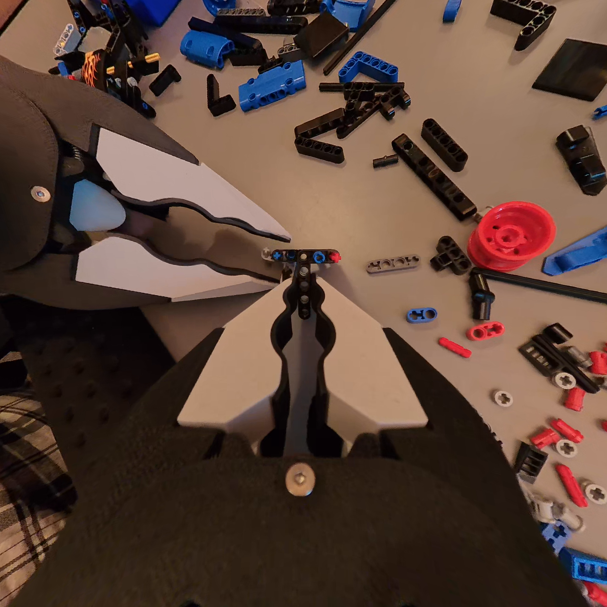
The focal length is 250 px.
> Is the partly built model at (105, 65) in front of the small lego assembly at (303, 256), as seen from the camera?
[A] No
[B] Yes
[A] No
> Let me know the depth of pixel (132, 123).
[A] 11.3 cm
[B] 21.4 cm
[A] 11.3 cm
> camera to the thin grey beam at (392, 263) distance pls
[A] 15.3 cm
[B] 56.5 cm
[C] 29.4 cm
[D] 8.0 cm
[A] 15.3 cm
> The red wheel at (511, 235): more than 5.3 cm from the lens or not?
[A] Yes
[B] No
[A] Yes
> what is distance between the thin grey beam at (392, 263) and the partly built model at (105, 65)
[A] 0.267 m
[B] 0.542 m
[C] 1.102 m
[A] 0.267 m
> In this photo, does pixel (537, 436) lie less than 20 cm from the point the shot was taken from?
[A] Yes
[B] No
[A] Yes
